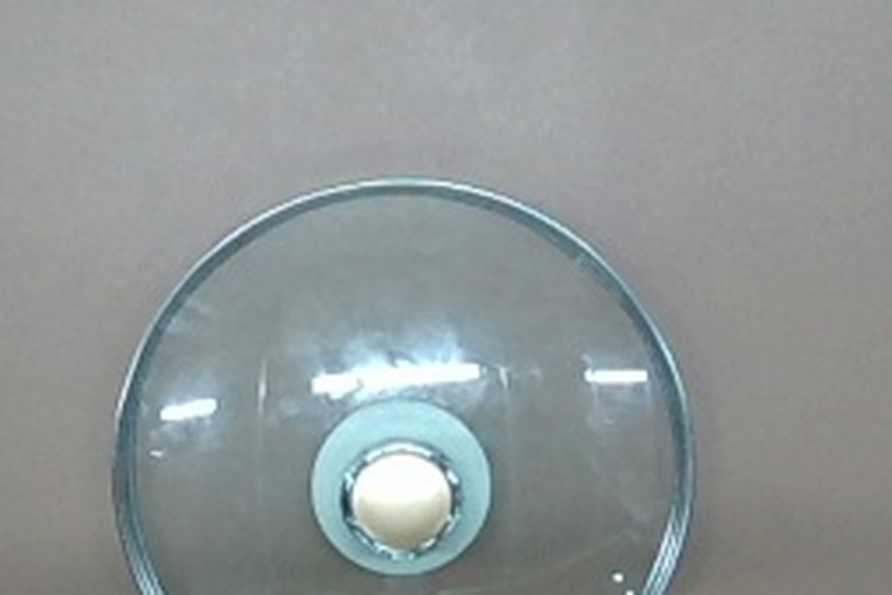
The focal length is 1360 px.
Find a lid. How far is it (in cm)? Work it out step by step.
Location: (404, 467)
Edges: (117, 467), (690, 467)
Size in pixels = 690 - 117 = 573 px
True size ≈ 24.0 cm
Depth = focal length × true size / size in pixels = 1360 × 24.0 / 573 = 57.0 cm
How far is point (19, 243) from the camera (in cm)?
56.2
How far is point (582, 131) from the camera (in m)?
0.56
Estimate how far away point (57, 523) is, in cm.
57.4
